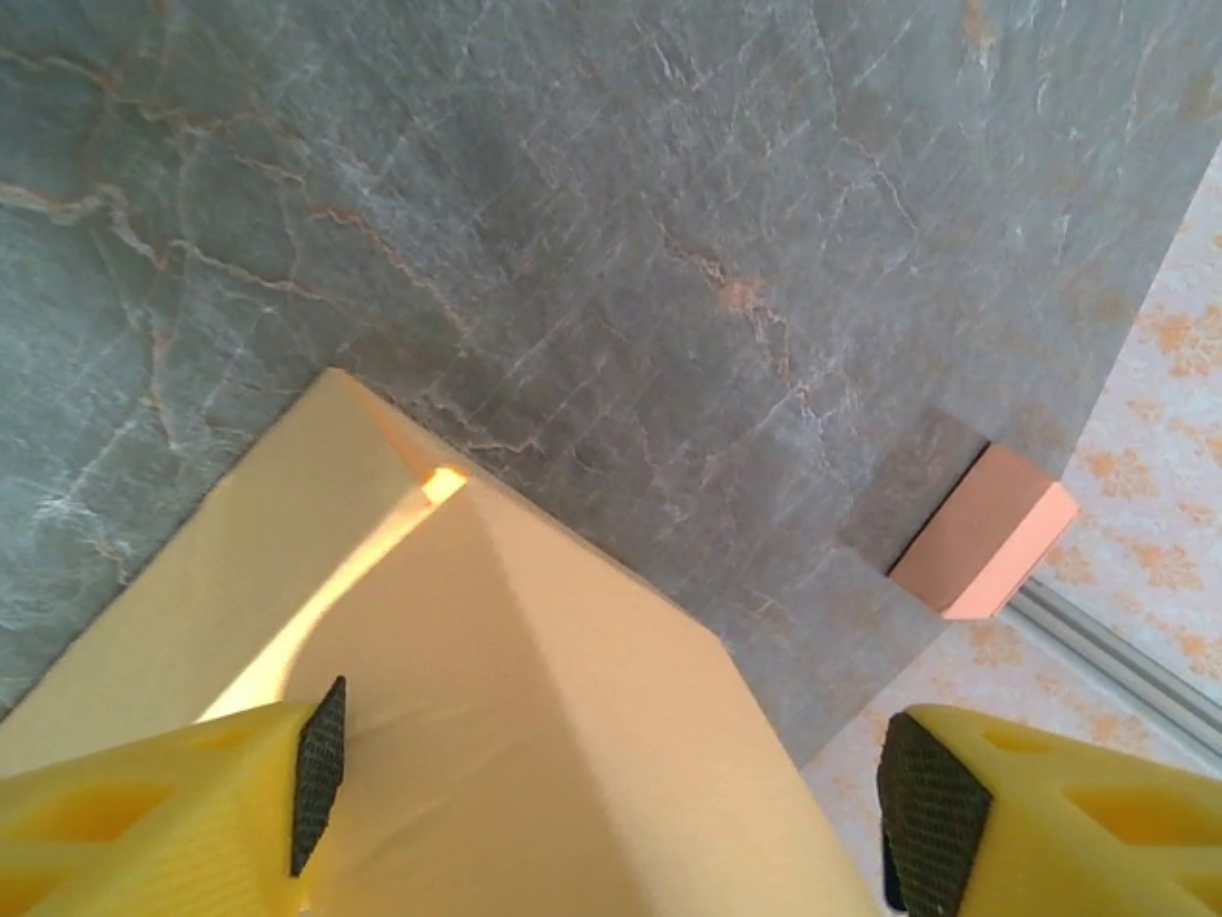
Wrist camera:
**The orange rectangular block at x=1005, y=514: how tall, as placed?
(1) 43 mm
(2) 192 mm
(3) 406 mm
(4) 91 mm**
1

